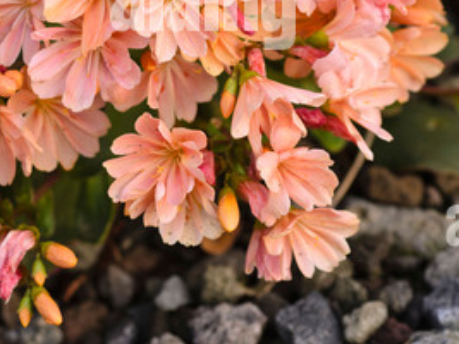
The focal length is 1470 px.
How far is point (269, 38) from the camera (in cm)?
33.1
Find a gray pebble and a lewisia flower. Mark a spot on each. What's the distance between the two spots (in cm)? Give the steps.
Gray pebble: pixel (310, 331), depth ≈ 37.6 cm
Lewisia flower: pixel (165, 181), depth ≈ 32.6 cm
Difference across the image ≈ 5.6 cm
Depth difference = 37.6 − 32.6 = 5.0 cm
Distance = √(difference across the image² + depth difference²) = √(5.6² + 5.0²) = 7.5 cm
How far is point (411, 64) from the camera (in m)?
0.362
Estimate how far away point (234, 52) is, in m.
0.324
